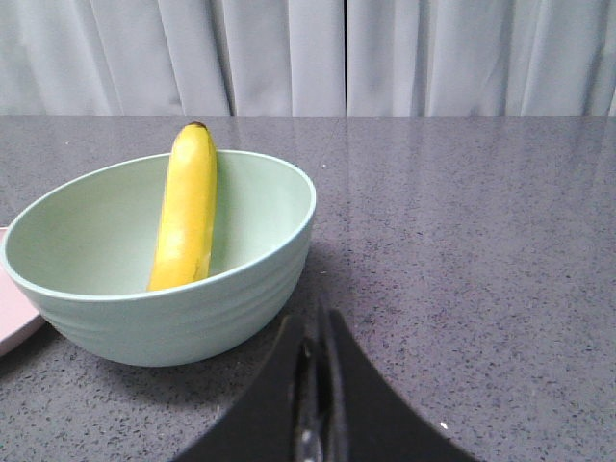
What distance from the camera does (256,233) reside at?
0.406 meters

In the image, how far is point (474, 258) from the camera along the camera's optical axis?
0.417 meters

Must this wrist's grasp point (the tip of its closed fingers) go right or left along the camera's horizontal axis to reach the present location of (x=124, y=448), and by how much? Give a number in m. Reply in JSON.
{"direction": "left", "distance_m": 0.106}

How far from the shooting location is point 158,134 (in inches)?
29.64

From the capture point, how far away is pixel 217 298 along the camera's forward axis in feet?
0.821

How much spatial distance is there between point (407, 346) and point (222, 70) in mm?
607

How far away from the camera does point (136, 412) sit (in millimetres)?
294

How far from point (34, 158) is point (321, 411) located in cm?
72.4

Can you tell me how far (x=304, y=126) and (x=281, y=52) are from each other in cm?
12.5

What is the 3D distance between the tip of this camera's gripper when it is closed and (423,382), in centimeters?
21.1

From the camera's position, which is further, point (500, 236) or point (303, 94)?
point (303, 94)

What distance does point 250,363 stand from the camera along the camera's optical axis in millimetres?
323

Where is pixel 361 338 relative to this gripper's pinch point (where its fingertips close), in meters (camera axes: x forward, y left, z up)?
(0.222, -0.037, -0.053)

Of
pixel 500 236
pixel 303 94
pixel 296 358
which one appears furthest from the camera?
pixel 303 94

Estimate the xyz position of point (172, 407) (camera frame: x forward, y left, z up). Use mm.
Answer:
(296, 82, -116)

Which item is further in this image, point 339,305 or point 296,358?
point 339,305

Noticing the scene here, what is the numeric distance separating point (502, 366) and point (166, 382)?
0.220 meters

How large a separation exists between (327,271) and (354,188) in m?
0.166

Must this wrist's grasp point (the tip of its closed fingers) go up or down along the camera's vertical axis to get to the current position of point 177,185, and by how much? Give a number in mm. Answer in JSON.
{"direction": "up", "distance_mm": 58}

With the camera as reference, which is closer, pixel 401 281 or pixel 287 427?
pixel 287 427

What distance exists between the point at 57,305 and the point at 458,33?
2.101 ft

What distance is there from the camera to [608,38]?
66.5 centimetres

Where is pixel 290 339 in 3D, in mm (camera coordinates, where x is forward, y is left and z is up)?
(98, 3, -25)

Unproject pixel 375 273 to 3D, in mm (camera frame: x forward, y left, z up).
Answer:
(404, -61, -46)

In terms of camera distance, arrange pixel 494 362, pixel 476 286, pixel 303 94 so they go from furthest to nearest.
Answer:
pixel 303 94
pixel 476 286
pixel 494 362

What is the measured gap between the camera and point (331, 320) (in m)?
0.108

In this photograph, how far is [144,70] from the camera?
801 mm
